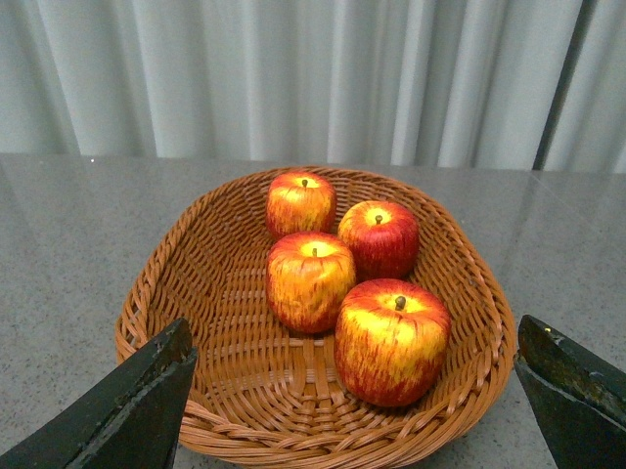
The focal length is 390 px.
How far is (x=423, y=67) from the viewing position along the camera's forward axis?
0.594 m

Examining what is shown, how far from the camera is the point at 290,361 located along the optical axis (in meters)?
0.269

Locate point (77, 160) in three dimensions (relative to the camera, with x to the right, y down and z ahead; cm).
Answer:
(-40.0, -13.5, 65.8)

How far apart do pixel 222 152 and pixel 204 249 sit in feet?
1.335

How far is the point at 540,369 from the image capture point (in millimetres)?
88

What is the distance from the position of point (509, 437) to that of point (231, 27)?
2.012ft

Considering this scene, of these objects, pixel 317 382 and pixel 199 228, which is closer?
pixel 317 382

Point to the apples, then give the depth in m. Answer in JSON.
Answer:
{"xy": [391, 337], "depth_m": 0.203}

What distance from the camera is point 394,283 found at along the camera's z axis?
242 mm

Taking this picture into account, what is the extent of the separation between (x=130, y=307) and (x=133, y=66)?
539mm

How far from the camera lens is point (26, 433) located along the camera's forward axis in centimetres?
23.4

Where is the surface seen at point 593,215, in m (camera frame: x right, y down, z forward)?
(0.370, -0.033, 0.510)

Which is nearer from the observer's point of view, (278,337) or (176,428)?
(176,428)

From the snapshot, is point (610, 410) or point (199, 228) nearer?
point (610, 410)

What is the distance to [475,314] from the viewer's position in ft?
0.819

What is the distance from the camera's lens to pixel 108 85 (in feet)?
2.076

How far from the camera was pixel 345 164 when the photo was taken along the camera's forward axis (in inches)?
26.42

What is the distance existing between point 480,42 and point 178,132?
0.494 meters
